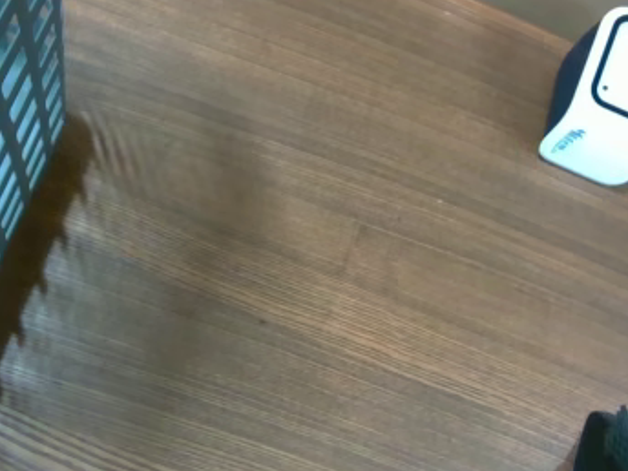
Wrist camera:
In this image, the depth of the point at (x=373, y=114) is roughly 519 mm.
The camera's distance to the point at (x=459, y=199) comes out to 510 mm.
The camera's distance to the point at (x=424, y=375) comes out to 448 mm.
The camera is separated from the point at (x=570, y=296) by 502 mm.
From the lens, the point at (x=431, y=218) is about 497 mm away.
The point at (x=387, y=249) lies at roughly 477 mm from the camera.
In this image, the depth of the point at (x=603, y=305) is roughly 507 mm.
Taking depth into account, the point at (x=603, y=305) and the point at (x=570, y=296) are 31 mm apart.
